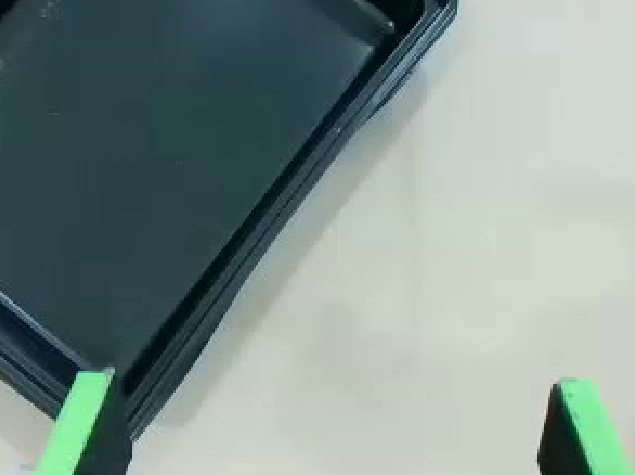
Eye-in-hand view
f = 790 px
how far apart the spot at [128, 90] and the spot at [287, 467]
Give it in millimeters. 141 millimeters
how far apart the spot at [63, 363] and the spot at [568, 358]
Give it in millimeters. 180 millimeters
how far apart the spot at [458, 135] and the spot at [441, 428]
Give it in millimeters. 106 millimeters
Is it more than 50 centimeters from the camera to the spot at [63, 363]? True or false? false
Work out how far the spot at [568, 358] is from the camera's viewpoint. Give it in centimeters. 27.8 centimeters.
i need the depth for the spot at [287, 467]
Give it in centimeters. Maybe 26.0 centimeters.
